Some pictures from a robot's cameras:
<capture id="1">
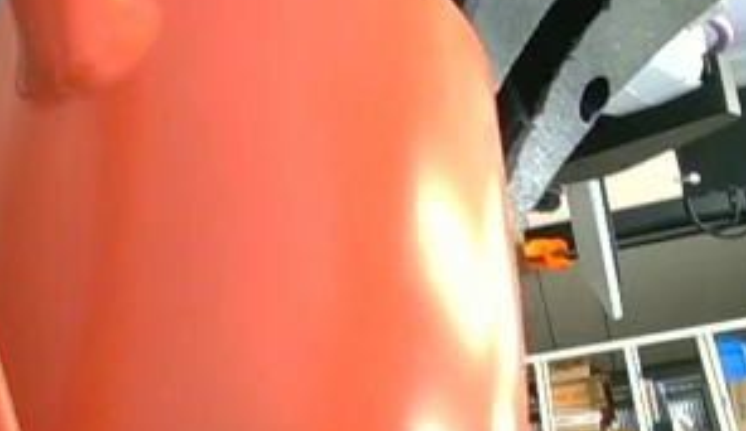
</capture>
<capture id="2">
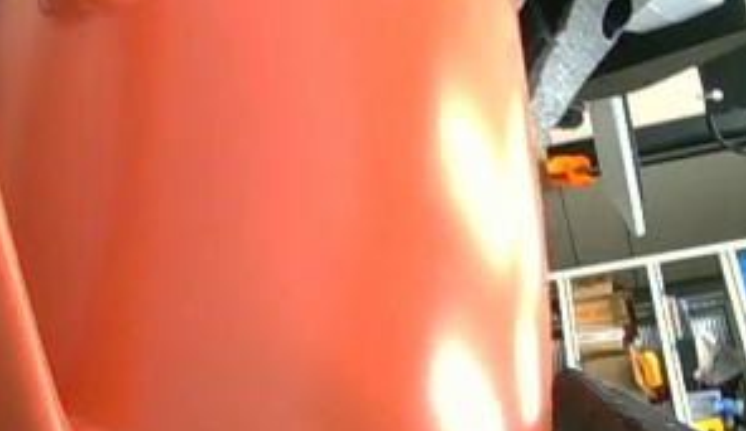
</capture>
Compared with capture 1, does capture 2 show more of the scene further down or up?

down

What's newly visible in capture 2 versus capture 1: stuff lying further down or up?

down

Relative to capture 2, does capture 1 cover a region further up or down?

up

